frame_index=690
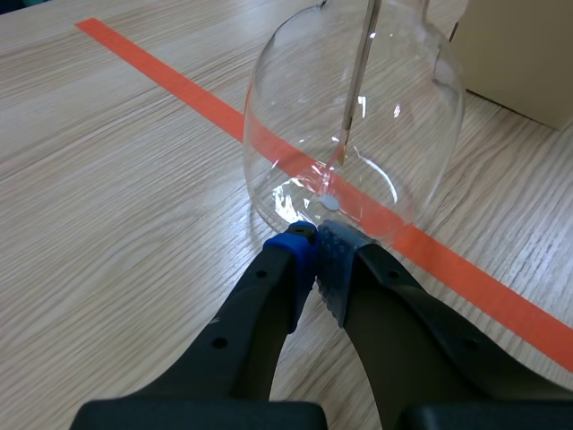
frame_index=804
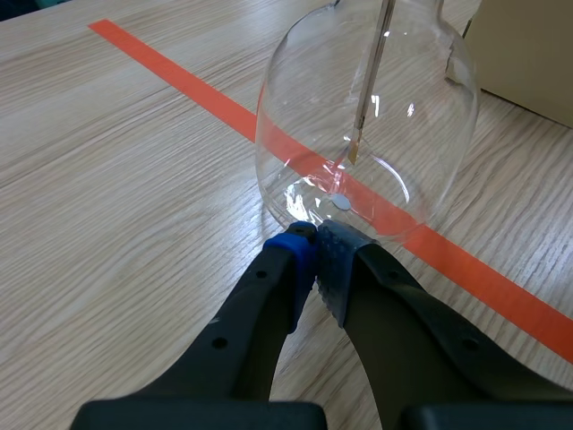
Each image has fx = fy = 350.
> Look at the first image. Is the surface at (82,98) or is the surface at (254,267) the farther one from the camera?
the surface at (82,98)
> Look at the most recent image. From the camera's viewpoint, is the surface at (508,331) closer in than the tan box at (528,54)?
yep
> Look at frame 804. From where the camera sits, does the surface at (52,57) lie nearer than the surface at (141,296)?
nope
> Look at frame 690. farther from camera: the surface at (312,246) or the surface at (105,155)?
the surface at (105,155)
